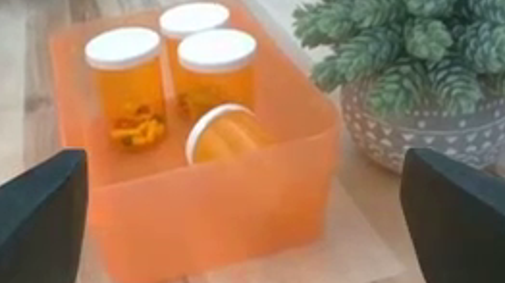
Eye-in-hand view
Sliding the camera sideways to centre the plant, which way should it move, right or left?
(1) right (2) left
1
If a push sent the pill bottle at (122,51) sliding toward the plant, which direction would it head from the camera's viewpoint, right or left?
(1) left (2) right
2
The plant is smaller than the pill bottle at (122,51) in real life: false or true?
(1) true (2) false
2
